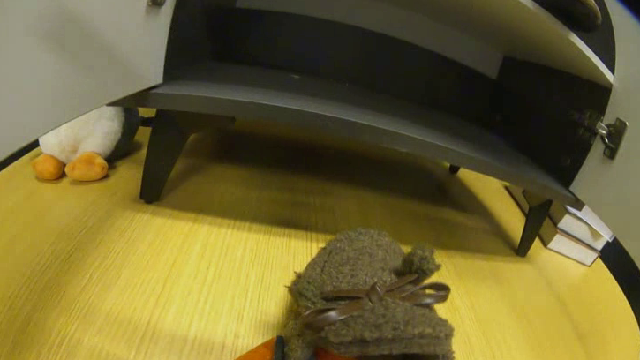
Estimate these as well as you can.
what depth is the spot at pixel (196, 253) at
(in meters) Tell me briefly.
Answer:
Around 0.205 m.
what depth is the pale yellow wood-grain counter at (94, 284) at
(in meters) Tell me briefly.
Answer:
Around 0.145 m.
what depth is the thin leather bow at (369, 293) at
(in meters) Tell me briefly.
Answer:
Around 0.125 m.
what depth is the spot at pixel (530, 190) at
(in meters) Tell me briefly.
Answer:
Around 0.237 m.
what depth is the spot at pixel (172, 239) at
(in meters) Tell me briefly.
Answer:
Around 0.210 m.
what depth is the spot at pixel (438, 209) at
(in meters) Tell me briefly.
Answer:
Around 0.365 m.
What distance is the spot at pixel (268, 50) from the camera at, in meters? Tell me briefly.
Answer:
0.401 m from the camera.
